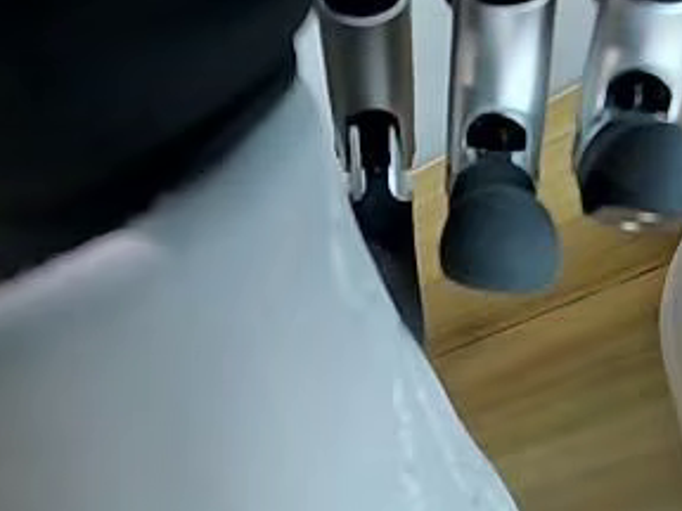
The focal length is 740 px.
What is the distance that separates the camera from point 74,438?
47mm

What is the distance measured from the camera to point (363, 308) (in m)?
0.07

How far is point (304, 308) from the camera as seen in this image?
0.203 feet

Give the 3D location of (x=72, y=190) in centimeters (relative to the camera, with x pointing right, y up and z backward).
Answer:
(-2.1, 0.5, -5.9)

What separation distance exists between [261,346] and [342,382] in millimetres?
12

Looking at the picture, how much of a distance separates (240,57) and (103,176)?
1.4cm

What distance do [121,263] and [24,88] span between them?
13mm

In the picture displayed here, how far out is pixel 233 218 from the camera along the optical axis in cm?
6.3

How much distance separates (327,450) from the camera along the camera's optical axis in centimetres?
6.4

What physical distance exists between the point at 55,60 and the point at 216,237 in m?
0.02

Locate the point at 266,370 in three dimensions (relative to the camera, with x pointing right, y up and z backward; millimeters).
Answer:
(-6, -10, -61)

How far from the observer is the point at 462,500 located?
3.51 inches

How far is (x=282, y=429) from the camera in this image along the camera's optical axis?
0.196 ft

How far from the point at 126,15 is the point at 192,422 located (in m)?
0.03

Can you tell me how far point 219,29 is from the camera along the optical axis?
0.188 ft

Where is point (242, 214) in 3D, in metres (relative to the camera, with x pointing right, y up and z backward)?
(-0.008, 0.003, -0.063)

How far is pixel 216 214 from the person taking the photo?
0.06m
